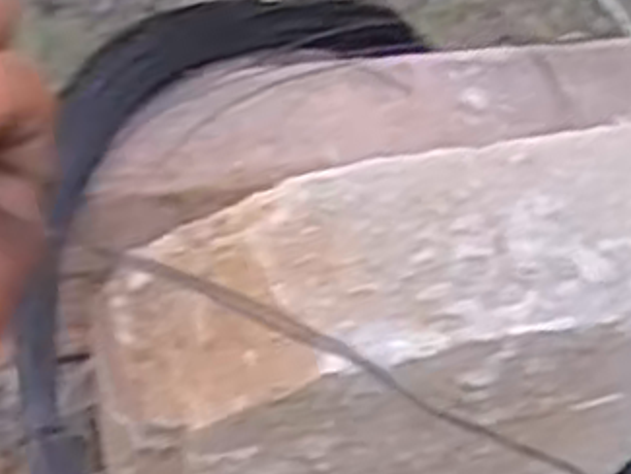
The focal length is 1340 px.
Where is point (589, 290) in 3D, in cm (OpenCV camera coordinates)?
(11.2, 2.2, 56.3)

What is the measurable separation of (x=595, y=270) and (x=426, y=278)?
7.1cm

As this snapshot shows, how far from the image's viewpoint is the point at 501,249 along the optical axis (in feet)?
1.883

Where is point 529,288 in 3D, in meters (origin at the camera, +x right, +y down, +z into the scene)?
(0.088, 0.021, 0.564)

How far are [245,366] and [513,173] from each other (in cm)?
14.6

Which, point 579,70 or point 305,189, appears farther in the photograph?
point 579,70

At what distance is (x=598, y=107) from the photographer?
70.1 centimetres

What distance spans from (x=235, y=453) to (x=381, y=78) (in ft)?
0.709

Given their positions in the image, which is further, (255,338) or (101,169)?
(101,169)

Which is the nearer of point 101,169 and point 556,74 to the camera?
point 101,169

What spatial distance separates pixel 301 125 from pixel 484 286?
0.158 metres

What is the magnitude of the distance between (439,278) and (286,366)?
0.241 feet

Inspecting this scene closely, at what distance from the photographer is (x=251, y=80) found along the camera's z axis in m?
0.685

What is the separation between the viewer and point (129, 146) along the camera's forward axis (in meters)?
0.645

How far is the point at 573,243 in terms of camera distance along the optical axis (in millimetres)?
582

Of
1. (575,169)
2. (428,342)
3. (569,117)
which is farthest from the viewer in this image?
(569,117)

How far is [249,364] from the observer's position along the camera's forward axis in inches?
22.02

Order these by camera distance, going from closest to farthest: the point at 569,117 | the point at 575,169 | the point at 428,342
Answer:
the point at 428,342, the point at 575,169, the point at 569,117

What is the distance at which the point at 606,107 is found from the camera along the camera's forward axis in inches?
27.65

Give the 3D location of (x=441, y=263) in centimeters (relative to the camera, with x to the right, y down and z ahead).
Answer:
(5.2, 1.1, 56.6)

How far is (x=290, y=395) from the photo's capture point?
0.550m

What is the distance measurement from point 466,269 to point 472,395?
0.058 metres

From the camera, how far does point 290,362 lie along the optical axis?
1.804 feet
